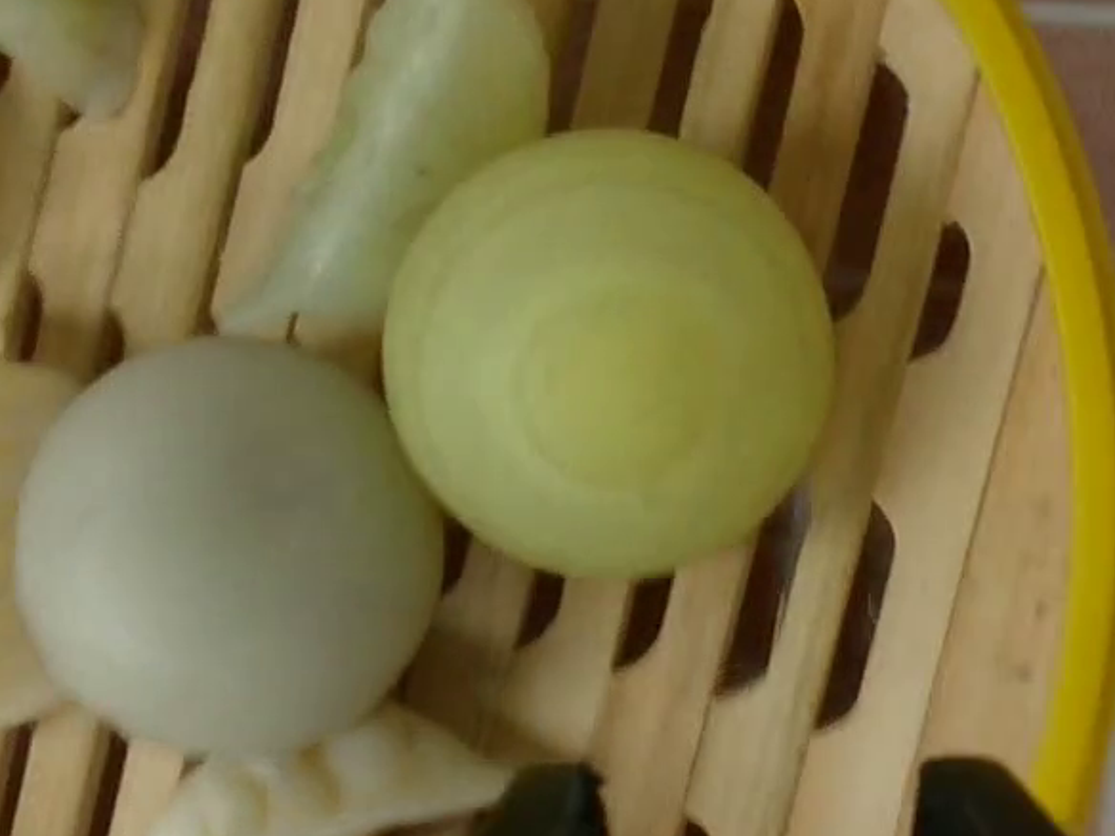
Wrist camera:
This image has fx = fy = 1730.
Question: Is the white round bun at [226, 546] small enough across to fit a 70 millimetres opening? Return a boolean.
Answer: True

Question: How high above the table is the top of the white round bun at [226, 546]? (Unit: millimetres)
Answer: ~70 millimetres

